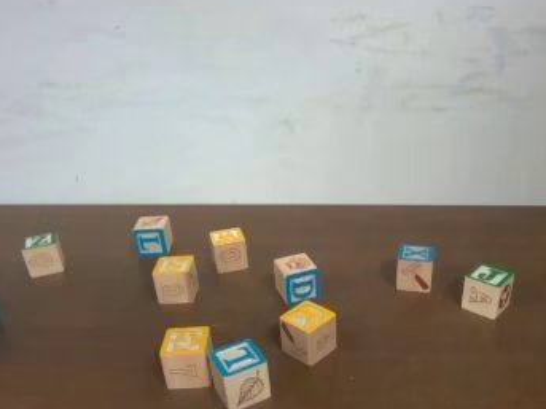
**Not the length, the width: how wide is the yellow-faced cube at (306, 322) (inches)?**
1.6 inches

